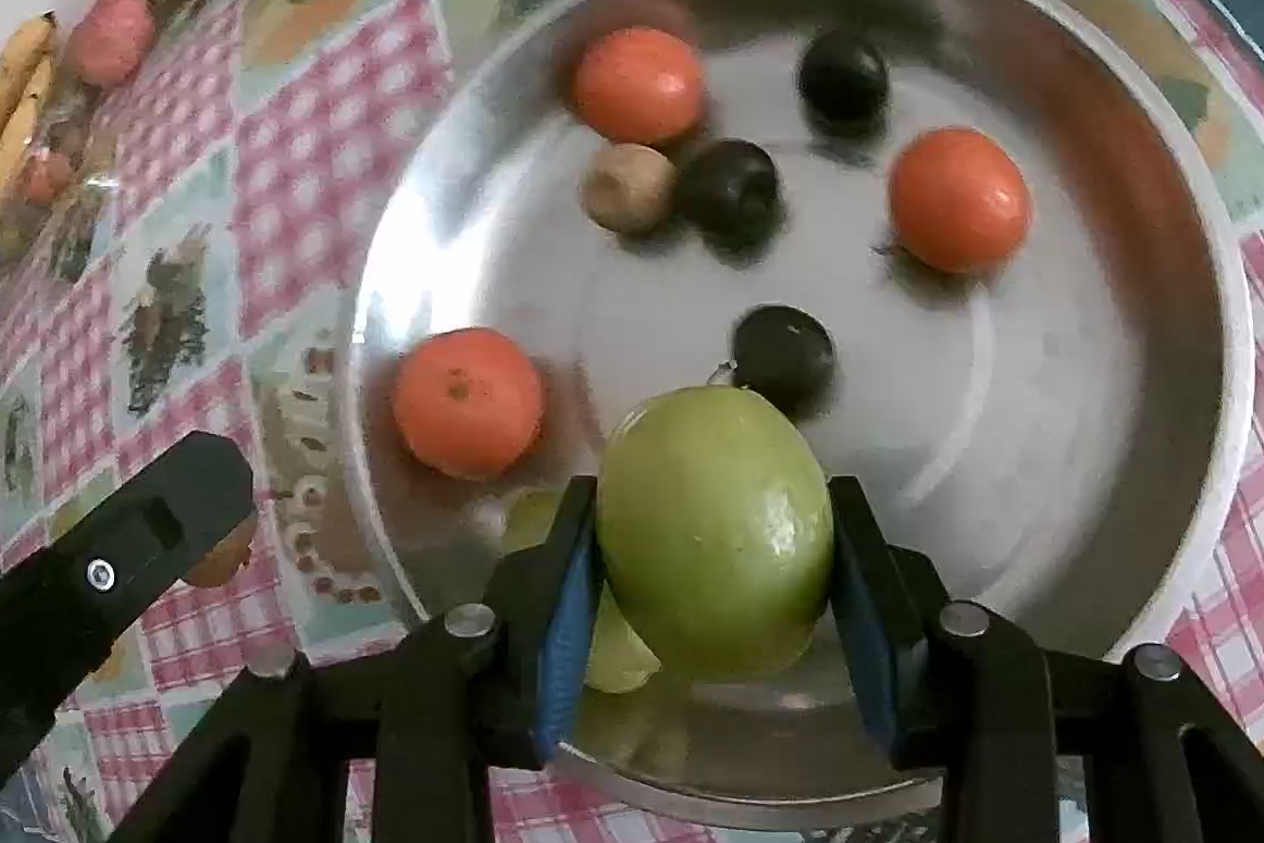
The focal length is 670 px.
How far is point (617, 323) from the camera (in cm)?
18.6
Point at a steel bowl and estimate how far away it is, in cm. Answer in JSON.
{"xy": [1222, 273], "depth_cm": 11.8}
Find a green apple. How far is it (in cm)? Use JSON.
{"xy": [716, 534], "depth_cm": 9.1}
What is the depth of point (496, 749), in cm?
6.1
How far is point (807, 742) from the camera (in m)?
0.13
